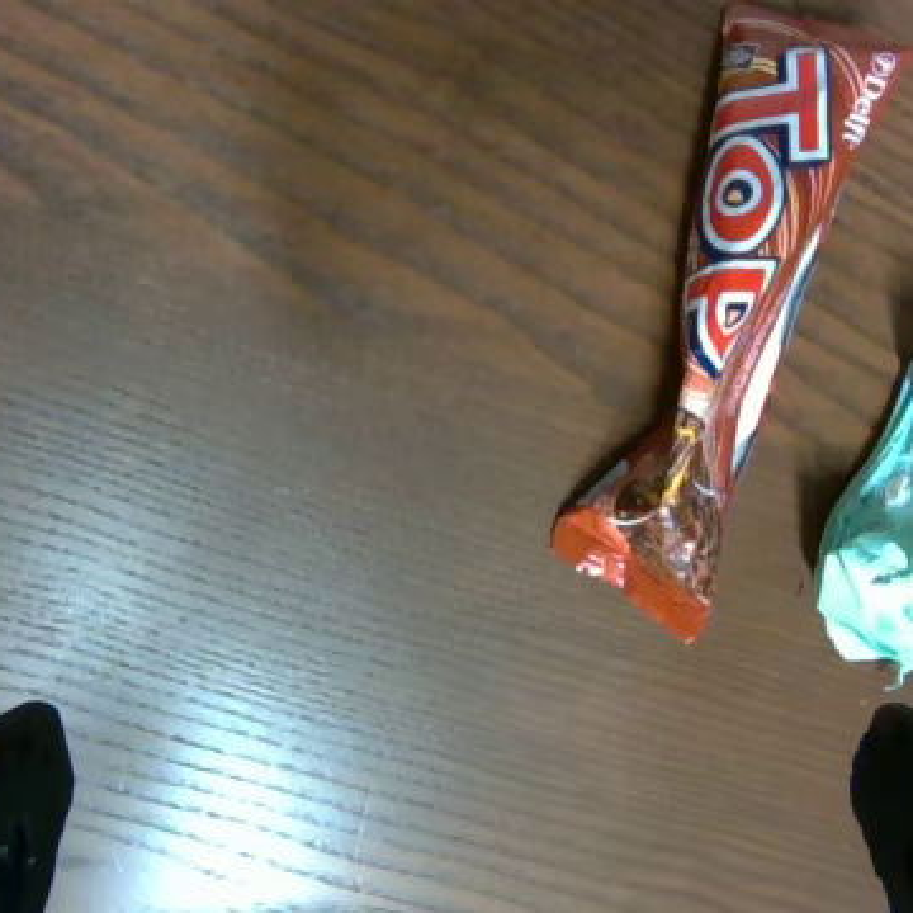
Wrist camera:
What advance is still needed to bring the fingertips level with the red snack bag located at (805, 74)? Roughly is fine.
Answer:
About 6 inches
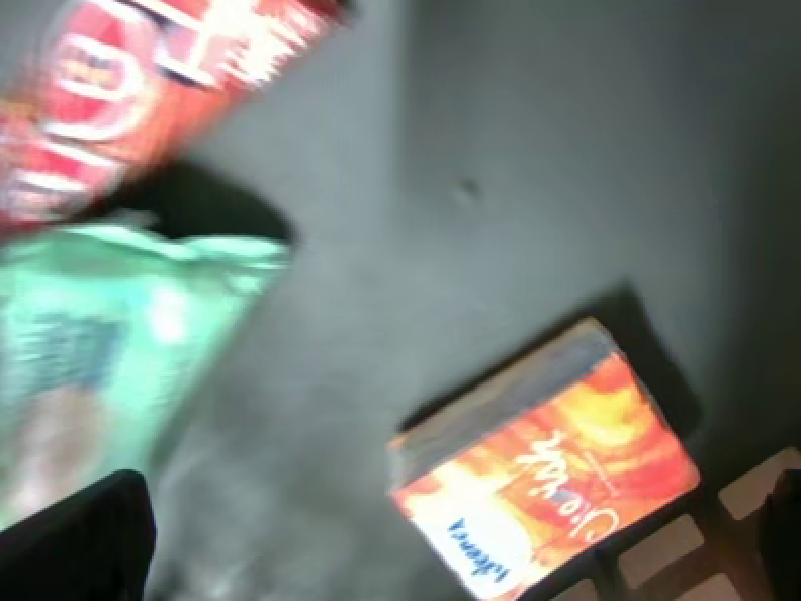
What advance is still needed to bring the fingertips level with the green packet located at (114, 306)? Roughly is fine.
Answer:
About 3 inches
